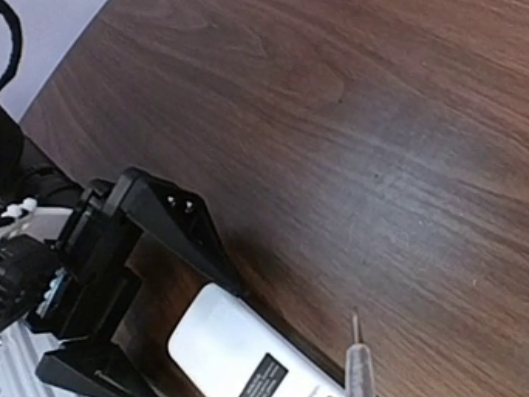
how far behind the surface at [521, 297], depth-wise, is the remote located at [248, 377]? Use a full sentence. -> Taking the surface at [521, 297] as the reference, the remote located at [248, 377] is farther away by 1.9 inches.
Depth estimate for the surface at [338, 15], please. Use a full sentence. -> The depth of the surface at [338, 15] is 14.2 inches.
Range to the surface at [490, 15]? Use a full sentence. -> Measured from the camera, the surface at [490, 15] is 11.1 inches away.
